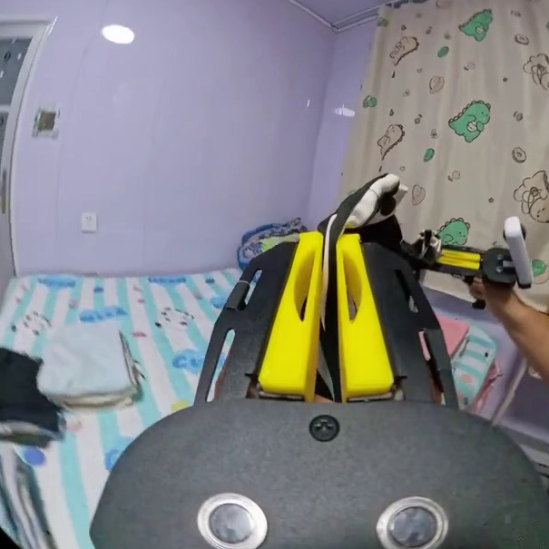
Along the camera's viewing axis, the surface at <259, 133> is 80 inches out.
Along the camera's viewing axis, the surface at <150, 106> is 60 inches out.
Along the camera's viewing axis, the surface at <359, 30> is 65 inches out.
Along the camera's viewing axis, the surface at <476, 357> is 46 inches out.
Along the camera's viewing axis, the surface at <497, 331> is 49 inches out.
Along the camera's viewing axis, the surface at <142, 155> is 65 inches out.
